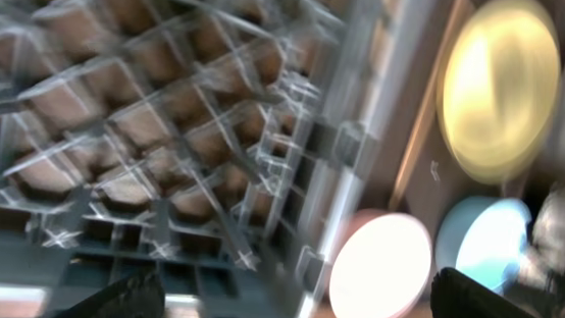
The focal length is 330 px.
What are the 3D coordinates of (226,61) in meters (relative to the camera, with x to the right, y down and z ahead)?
(-0.045, -0.078, 0.271)

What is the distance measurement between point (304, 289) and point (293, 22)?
21.3 centimetres

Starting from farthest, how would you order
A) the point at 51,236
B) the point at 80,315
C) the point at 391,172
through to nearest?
the point at 391,172 > the point at 51,236 > the point at 80,315

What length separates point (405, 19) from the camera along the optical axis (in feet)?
0.704

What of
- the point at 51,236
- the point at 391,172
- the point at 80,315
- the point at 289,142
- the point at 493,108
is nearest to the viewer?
the point at 80,315

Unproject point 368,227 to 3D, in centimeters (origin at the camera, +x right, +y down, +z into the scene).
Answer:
(8.3, 6.6, 31.3)

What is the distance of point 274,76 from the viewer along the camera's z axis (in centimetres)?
28.5

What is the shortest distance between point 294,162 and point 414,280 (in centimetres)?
18.5

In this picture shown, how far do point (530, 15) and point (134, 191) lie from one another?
1.464 feet

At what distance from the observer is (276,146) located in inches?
11.74

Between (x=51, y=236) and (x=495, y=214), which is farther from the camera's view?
(x=495, y=214)

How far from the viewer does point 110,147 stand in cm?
25.3

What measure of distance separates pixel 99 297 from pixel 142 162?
0.205 metres

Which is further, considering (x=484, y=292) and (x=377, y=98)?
(x=377, y=98)

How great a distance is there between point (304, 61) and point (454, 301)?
24.5 cm

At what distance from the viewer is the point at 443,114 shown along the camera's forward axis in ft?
1.173

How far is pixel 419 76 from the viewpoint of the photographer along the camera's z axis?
34.3 cm

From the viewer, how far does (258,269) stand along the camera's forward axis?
30.2 centimetres

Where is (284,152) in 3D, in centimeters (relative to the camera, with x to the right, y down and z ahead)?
(0.2, -0.6, 30.1)

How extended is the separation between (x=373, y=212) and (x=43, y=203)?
11.79 inches

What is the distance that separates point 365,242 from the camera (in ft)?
1.029

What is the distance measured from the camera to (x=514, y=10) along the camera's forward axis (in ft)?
1.160
